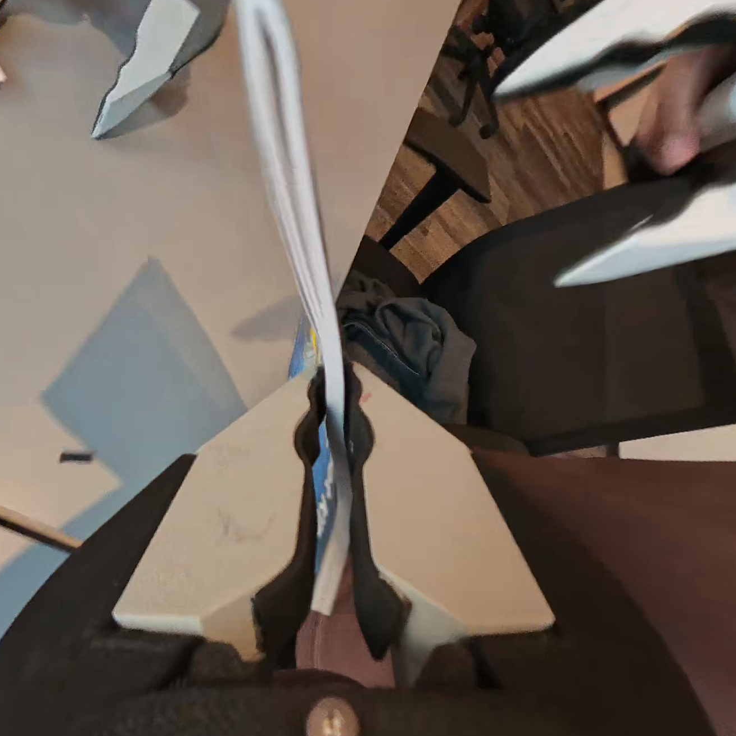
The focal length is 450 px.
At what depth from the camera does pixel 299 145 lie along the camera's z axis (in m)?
0.102

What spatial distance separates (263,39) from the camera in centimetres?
9.3

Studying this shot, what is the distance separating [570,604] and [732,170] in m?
0.176

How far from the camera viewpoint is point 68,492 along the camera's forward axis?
0.227m

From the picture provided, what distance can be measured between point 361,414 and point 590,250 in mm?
861

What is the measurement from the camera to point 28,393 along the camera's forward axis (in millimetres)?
230

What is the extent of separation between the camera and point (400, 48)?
26.13 inches

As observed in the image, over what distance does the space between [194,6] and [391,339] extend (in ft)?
1.564

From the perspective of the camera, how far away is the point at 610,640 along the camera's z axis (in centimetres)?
6.1

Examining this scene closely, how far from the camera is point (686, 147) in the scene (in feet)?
0.671

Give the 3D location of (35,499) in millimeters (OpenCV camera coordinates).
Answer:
(-172, 68, 215)

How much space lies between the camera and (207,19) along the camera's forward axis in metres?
0.305

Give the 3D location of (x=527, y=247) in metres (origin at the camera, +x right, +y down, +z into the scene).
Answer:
(0.295, -0.219, 0.910)

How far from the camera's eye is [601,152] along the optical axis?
15.444 ft

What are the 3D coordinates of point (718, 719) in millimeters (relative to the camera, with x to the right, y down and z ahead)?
(151, 155, 194)
